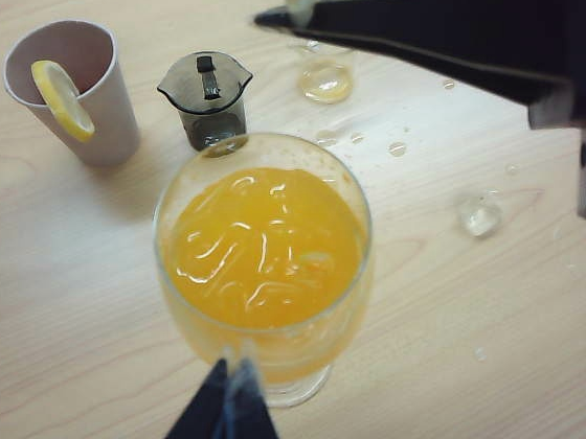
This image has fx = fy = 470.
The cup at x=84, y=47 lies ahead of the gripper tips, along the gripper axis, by 29 cm.
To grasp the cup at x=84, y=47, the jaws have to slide left.
